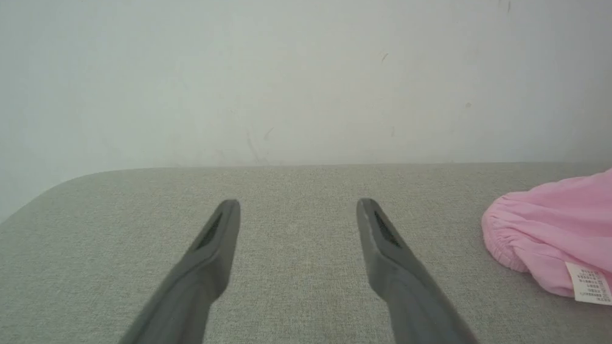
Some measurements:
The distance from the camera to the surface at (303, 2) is 45 cm.
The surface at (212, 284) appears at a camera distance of 8 cm.
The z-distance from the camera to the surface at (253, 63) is 50 cm.
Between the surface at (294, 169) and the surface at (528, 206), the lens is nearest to the surface at (528, 206).
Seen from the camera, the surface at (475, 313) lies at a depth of 20 cm.
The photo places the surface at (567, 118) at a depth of 51 cm.
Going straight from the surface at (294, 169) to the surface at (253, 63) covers 21 cm.
